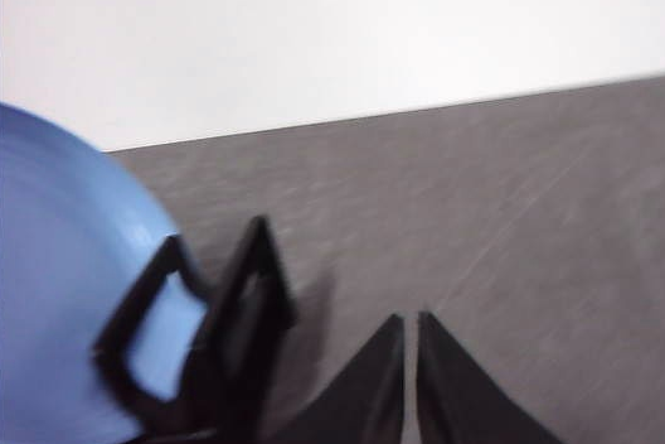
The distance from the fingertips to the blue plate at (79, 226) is 11.7 in.
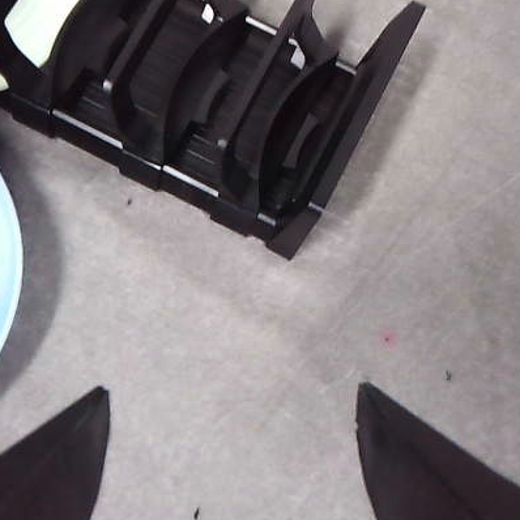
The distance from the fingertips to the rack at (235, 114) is 6.5 in.
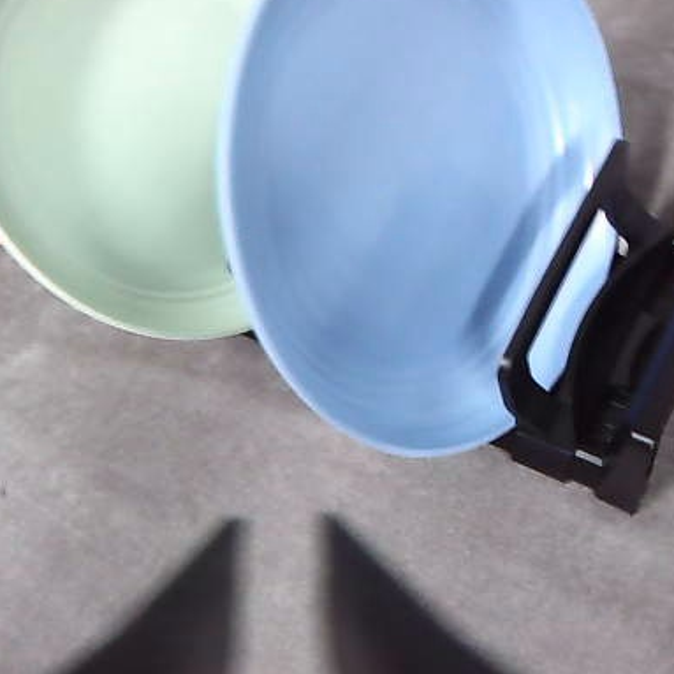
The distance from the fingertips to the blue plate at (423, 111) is 8.7 in.
